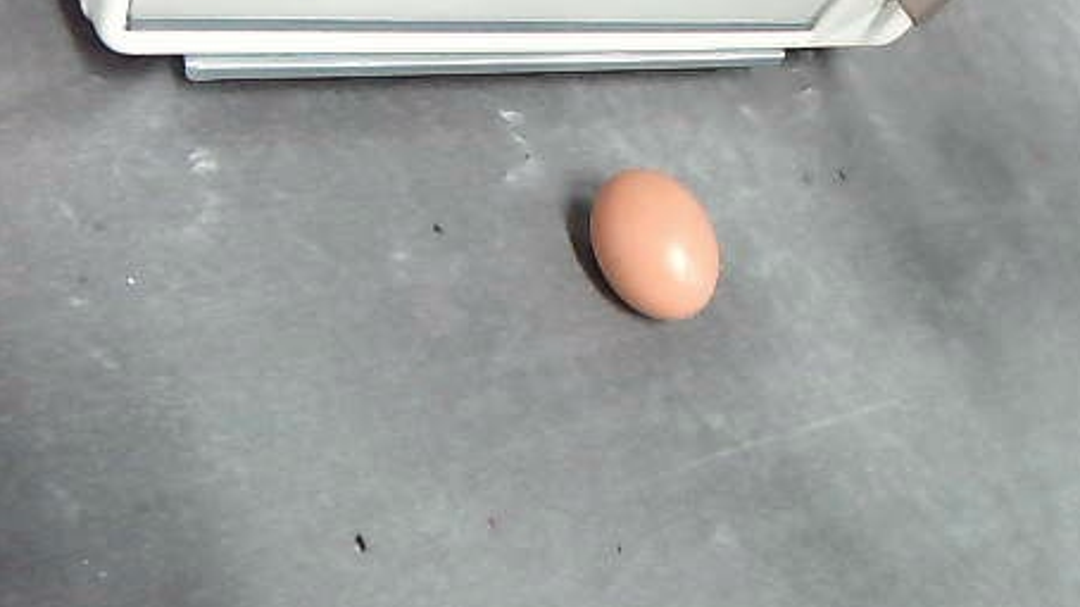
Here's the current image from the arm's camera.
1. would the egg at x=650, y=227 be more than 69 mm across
No.
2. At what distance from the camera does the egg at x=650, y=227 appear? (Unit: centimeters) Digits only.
38.8
